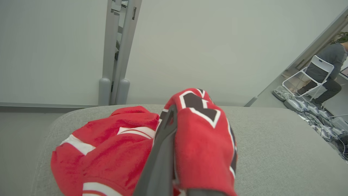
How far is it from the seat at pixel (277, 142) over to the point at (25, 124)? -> That's roughly 98.5 centimeters.
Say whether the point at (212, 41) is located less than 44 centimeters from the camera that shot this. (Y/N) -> N.
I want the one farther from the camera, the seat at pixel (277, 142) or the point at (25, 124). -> Probably the point at (25, 124).
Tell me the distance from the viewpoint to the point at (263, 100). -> Depth: 176.6 centimeters.
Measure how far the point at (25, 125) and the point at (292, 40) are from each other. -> The distance is about 134.8 centimeters.
